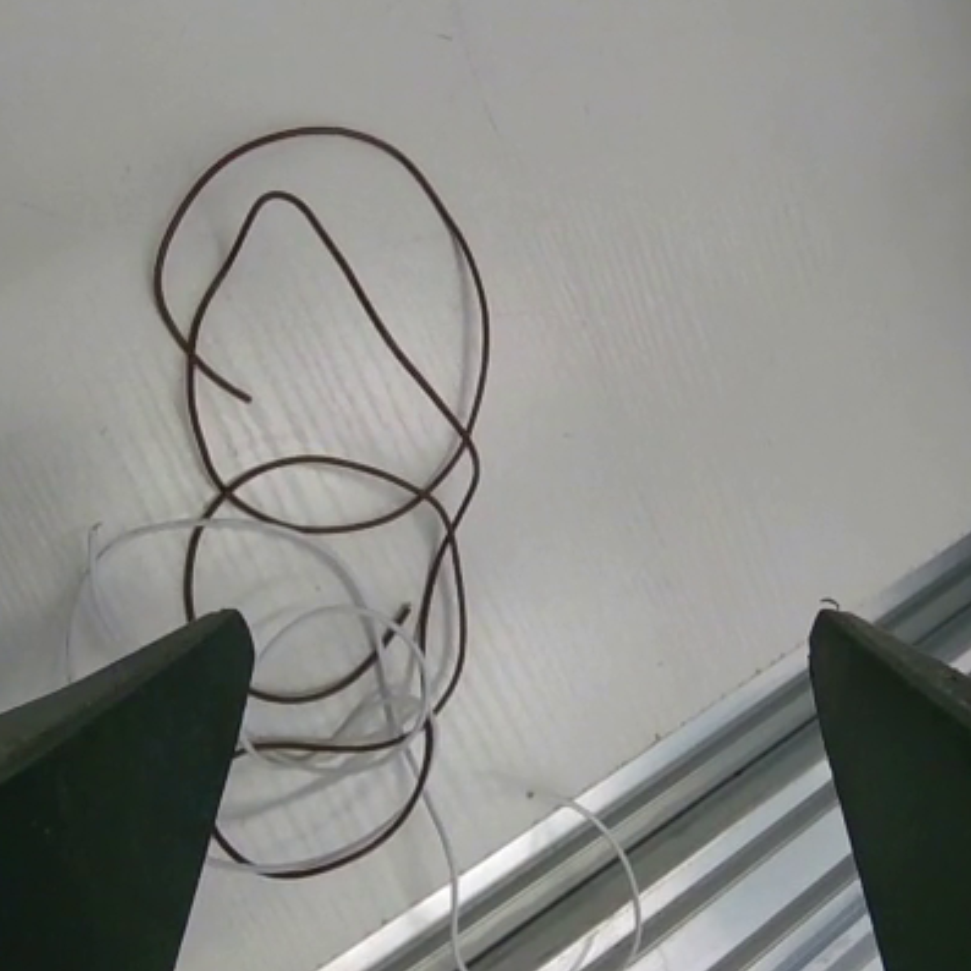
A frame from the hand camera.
Distance from the jaw tips to the aluminium rail at [774, 774] along the approach axis, in cm?
6.5
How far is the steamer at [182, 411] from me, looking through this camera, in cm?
Steamer not found
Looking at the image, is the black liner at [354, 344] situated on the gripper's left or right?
Not visible
